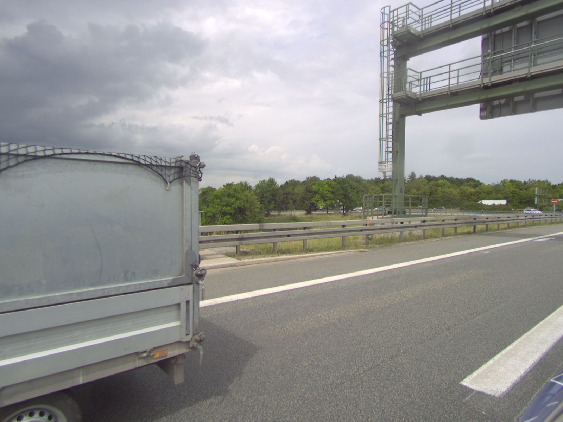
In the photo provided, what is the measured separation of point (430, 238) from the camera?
16.0m

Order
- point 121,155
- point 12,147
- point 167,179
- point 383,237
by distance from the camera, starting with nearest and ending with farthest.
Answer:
point 12,147
point 121,155
point 167,179
point 383,237

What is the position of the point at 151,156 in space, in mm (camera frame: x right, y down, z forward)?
(-812, -328, 2173)

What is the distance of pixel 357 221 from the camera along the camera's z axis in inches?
518

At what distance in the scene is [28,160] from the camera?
1.78 m

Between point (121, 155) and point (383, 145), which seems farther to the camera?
point (383, 145)

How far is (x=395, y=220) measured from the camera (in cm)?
1488

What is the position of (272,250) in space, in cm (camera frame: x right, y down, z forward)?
(-26, 117, 1063)

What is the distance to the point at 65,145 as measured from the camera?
1869mm

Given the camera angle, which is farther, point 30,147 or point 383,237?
point 383,237

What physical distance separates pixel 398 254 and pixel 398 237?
6.01 m

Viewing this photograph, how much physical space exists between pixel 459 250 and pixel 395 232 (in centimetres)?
506

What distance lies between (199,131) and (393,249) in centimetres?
1065

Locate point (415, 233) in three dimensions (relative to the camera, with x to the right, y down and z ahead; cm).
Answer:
(680, 111, 1775)

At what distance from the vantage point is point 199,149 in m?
2.41

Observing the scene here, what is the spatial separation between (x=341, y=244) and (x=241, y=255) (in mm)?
4616

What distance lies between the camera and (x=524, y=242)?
13817mm

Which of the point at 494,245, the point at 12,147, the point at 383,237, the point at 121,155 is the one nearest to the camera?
the point at 12,147

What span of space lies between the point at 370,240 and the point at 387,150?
4.86 metres

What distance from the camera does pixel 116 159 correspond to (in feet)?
6.73

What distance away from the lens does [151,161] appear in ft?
7.20

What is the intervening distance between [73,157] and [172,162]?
1.90 feet

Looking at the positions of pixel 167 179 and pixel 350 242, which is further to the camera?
pixel 350 242
